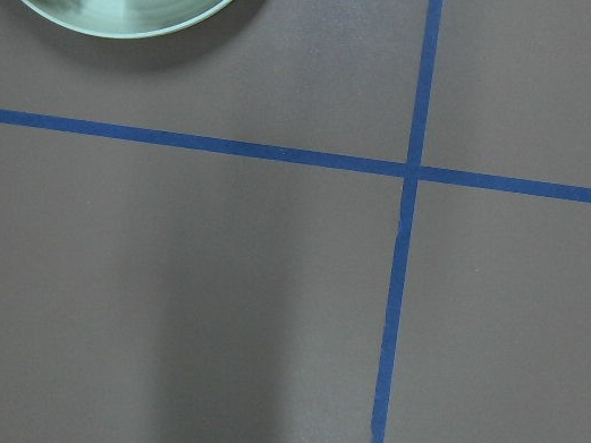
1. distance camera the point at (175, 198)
37.7 cm.
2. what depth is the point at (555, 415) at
36.5 cm.
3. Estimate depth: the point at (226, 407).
37.5 cm.
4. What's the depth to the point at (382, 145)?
37.2 cm.
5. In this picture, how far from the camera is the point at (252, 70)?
37.6 cm.
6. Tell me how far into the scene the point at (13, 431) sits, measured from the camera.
38.0 cm.
